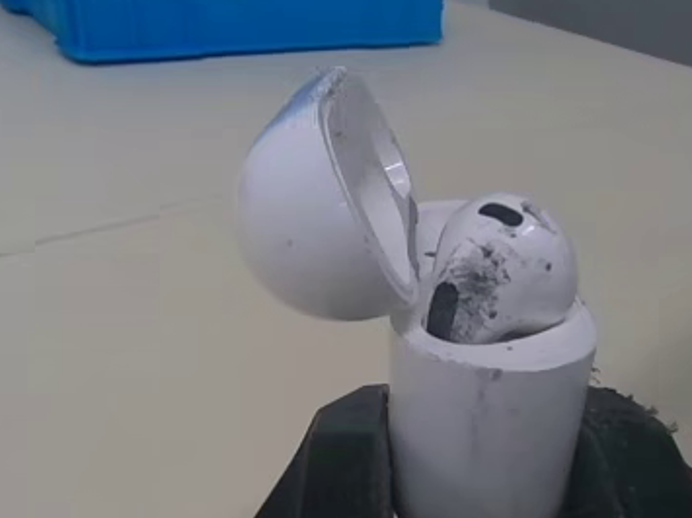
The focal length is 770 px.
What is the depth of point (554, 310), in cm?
7.2
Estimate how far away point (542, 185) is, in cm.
37.6
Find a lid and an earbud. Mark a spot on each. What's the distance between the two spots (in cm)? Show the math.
Lid: at (324, 205), depth ~ 6.6 cm
Earbud: at (507, 269), depth ~ 7.0 cm
Difference in the image plane ~ 1.7 cm
Depth difference = 7.0 - 6.6 = 0.4 cm
Distance = sqrt(difference in the image plane**2 + depth difference**2) = sqrt(1.7**2 + 0.4**2) = 1.7 cm
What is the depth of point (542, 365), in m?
0.07
